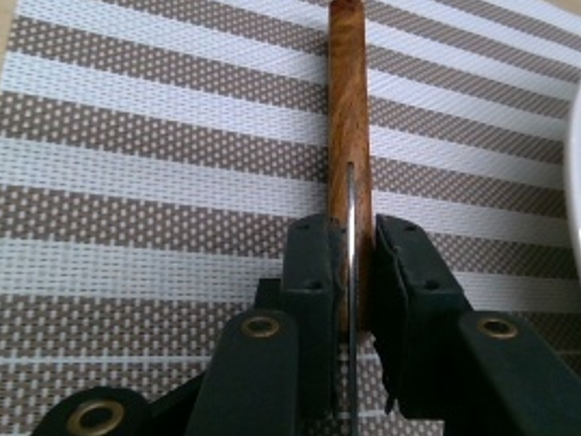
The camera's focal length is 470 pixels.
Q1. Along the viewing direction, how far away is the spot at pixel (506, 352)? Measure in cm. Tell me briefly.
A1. About 6.2 centimetres from the camera.

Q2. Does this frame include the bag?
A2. No.

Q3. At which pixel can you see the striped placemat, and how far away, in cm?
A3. (126, 191), 10.5 centimetres

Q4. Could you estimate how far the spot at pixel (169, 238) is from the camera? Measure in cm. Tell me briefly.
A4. About 10.4 centimetres from the camera.

